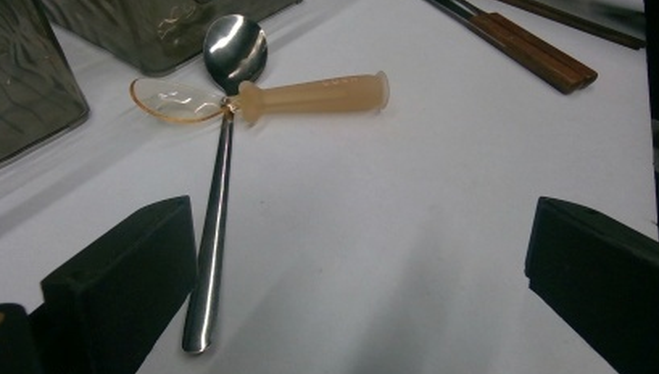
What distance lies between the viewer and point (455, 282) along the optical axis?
141 millimetres

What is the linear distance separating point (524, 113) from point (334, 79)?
0.125 m

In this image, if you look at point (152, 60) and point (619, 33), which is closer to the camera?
point (152, 60)

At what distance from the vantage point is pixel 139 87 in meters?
0.189

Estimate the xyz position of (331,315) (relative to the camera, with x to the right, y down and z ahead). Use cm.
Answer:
(0.1, 4.6, 12.6)

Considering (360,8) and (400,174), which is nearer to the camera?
(400,174)

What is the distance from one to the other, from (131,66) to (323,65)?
113 mm

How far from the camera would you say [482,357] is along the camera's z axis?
0.124m

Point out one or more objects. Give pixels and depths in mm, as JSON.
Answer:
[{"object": "metal spoon", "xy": [216, 210], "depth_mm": 147}]

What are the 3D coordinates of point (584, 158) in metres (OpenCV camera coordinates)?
(0.147, -0.016, 0.201)

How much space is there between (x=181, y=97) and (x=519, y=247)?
0.606 feet

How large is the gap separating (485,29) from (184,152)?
0.245 meters

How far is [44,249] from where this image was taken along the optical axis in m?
0.127

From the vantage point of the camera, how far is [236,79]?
0.196 metres

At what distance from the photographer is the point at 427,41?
266 millimetres

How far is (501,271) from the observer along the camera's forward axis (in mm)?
147

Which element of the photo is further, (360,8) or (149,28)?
(360,8)

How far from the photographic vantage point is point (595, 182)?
0.621 ft
